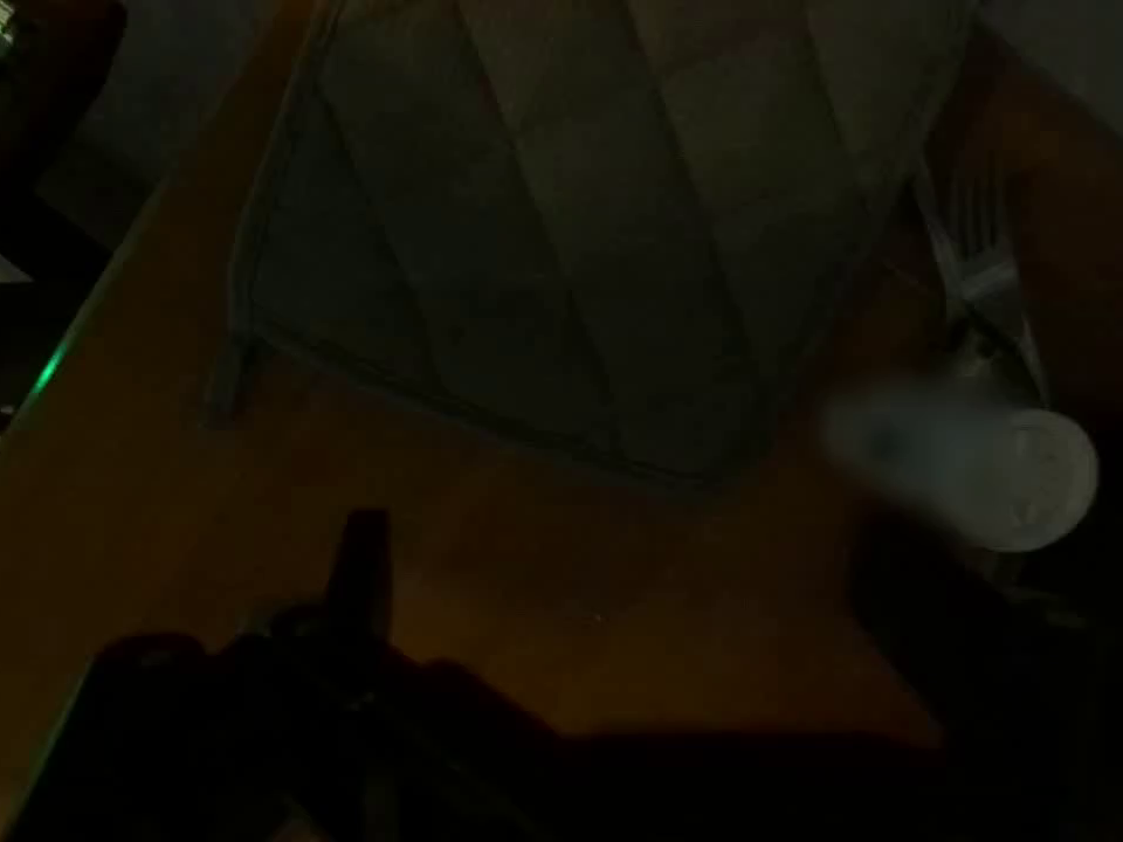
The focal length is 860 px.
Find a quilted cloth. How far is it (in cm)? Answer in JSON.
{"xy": [565, 234], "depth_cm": 31.2}
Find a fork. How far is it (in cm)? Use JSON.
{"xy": [985, 264], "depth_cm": 31.4}
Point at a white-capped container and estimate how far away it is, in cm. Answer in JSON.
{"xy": [1044, 480], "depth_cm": 28.1}
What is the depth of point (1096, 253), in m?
0.318
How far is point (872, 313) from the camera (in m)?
0.320
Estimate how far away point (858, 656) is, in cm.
34.3
